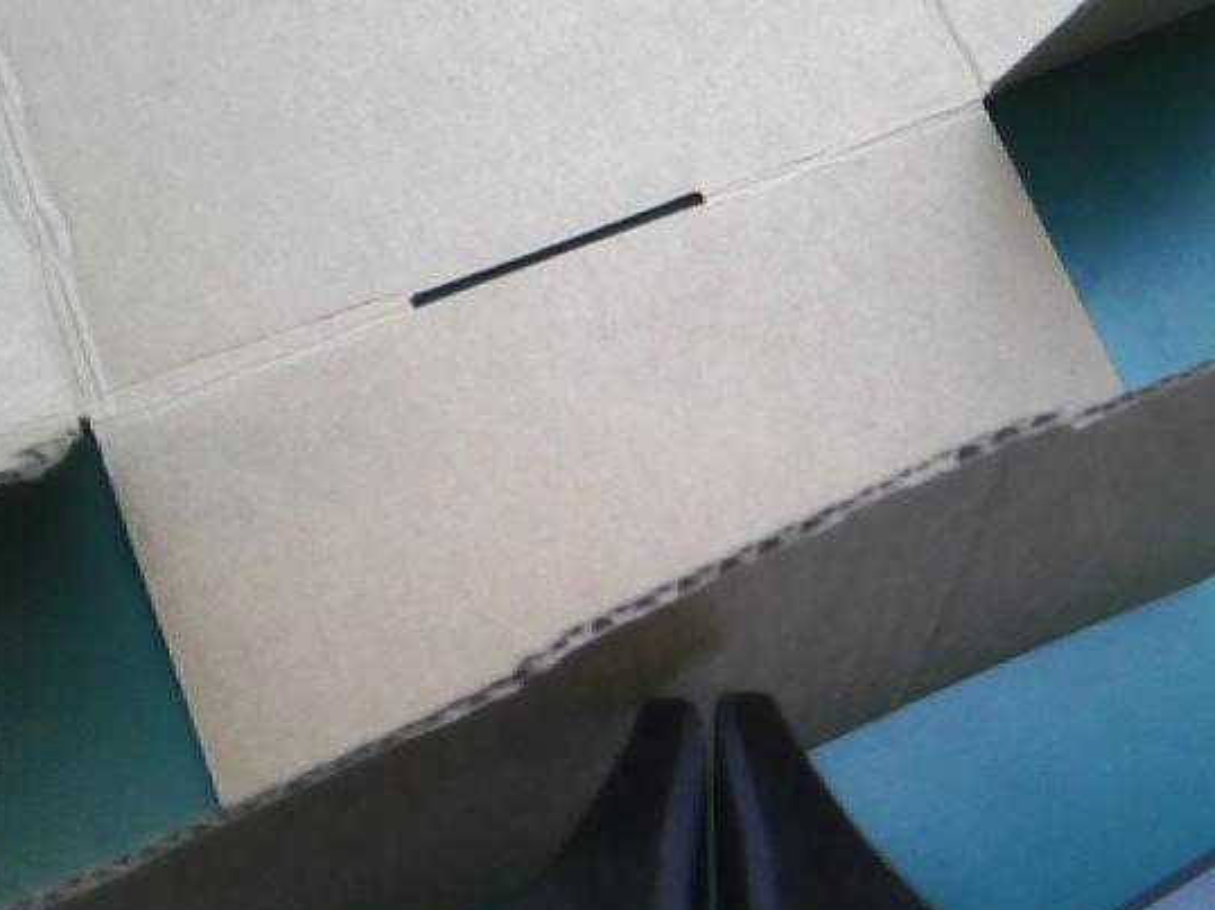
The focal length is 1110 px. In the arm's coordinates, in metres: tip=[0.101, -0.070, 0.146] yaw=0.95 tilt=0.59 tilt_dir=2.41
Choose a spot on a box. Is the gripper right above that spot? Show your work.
Box: at (796, 434)
Spot straight below the gripper: (679, 765)
Offset right in the image ≈ 0.023 m
Offset up in the image ≈ 0.058 m
Image right, in the arm's axes = (cos(yaw), sin(yaw)) = (cos(0.95), sin(0.95)) = (0.582, 0.813)
Image up, in the arm's axes = (-sin(yaw), cos(yaw)) = (-0.813, 0.582)
Move = offset right · image right + offset up · image up = 0.023 · (0.582, 0.813) + 0.058 · (-0.813, 0.582) = (-0.034, 0.052) m
New position = tip + move = (0.101, -0.070) + (-0.034, 0.052) = (0.067, -0.018) m
Distance to move = √((-0.034)² + 0.052²) = 0.062 m
Lined up (within 0.02 m)? 0.062 ≥ 0.02, so no
